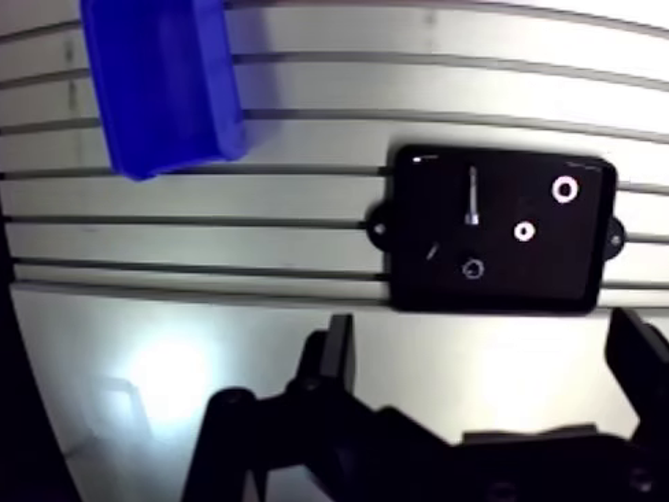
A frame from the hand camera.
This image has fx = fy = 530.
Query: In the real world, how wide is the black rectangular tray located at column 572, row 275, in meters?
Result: About 0.154m.
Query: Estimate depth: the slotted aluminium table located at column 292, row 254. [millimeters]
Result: About 488mm.
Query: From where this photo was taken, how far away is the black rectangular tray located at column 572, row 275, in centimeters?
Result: About 48.3cm.
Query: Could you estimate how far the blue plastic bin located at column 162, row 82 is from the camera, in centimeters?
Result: About 42.8cm.
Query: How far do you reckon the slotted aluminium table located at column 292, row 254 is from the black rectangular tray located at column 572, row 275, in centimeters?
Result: About 26.6cm.
